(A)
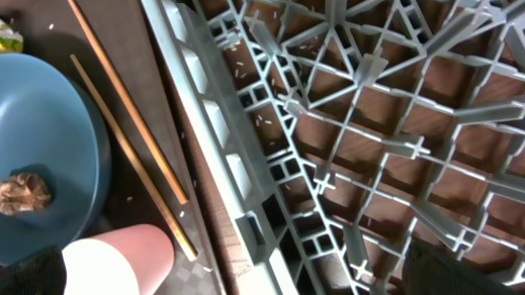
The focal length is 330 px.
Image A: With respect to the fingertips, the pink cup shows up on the left side of the frame.
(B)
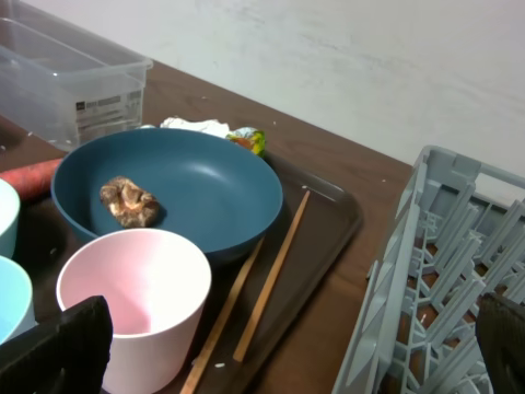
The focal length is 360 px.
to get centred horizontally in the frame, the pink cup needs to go right.
